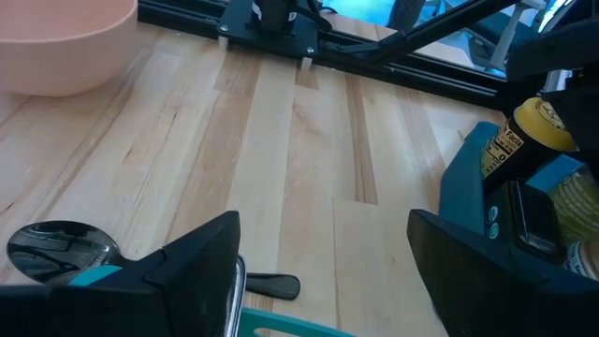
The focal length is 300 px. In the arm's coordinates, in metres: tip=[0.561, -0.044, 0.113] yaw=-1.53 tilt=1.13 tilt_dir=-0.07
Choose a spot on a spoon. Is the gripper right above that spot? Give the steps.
Spoon: pixel (54, 248)
Going straight down, the gripper lands at: (277, 326)
Offset right in the picture ≈ -0.133 m
Offset up in the picture ≈ 0.024 m
Picture right, in the arm's axes = (cos(yaw), sin(yaw)) = (cos(-1.53), sin(-1.53)) = (0.041, -0.999)
Picture up, in the arm's axes = (-sin(yaw), cos(yaw)) = (0.999, 0.041)
Move = offset right × picture right + offset up × picture up = -0.133 × (0.041, -0.999) + 0.024 × (0.999, 0.041) = (0.019, 0.134) m
Target = tip + move = (0.561, -0.044) + (0.019, 0.134) = (0.580, 0.090) m
Distance to move = √(0.019² + 0.134²) = 0.135 m
Lined up (within 0.02 m)? 0.135 ≥ 0.02, so no
